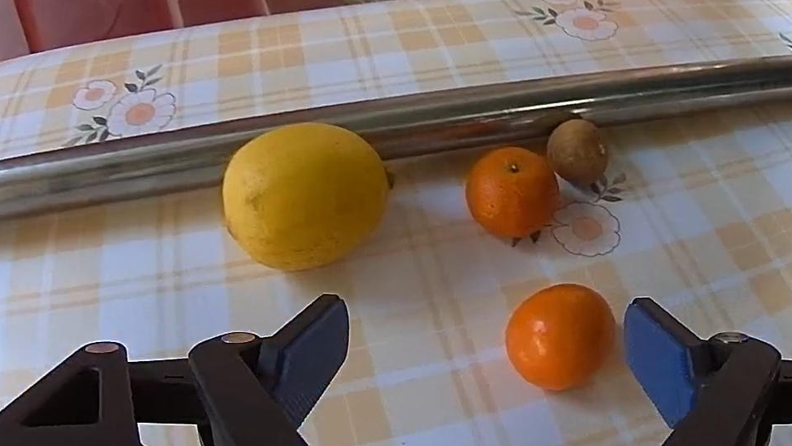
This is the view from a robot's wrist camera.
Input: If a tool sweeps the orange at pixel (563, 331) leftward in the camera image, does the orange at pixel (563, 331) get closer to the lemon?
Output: Yes
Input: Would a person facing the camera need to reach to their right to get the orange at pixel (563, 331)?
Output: No
